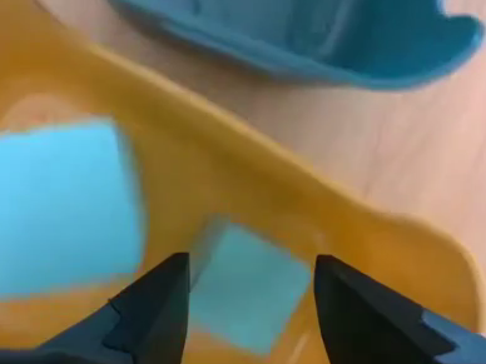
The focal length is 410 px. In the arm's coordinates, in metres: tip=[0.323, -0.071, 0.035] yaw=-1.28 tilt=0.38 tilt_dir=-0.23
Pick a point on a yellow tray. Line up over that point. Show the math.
Yellow tray: pixel (11, 64)
Where the gripper would land: (233, 259)
Gap right in the picture ~ -0.071 m
Gap up in the picture ~ 0.065 m
Picture right, in the arm's axes = (cos(yaw), sin(yaw)) = (cos(-1.28), sin(-1.28)) = (0.287, -0.958)
Picture up, in the arm's axes = (-sin(yaw), cos(yaw)) = (0.958, 0.287)
Move = gap right * picture right + gap up * picture up = -0.071 * (0.287, -0.958) + 0.065 * (0.958, 0.287) = (0.042, 0.087) m
Target = tip + move = (0.323, -0.071) + (0.042, 0.087) = (0.365, 0.016) m
Distance to move = sqrt(0.042**2 + 0.087**2) = 0.097 m
Lined up already (within 0.02 m)? 0.097 >= 0.02, so no
